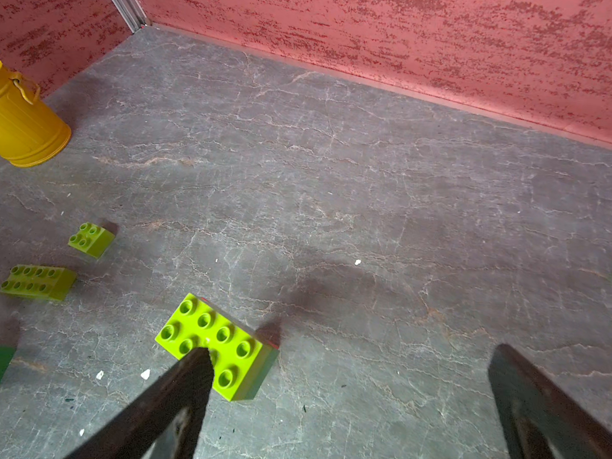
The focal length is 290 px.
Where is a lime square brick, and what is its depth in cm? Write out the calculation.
Pixel: (91, 238)
Endpoints: (77, 232), (106, 247)
Span in the image = sqrt((106 - 77)^2 + (247 - 232)^2) = 33 px
Physical span: about 3.9 cm
Depth = focal length * physical span / span in the image = 290 * 3.9 / 33 = 34.3 cm
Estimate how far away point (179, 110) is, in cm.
49.8
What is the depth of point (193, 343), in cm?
17.5
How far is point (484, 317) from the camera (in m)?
0.30
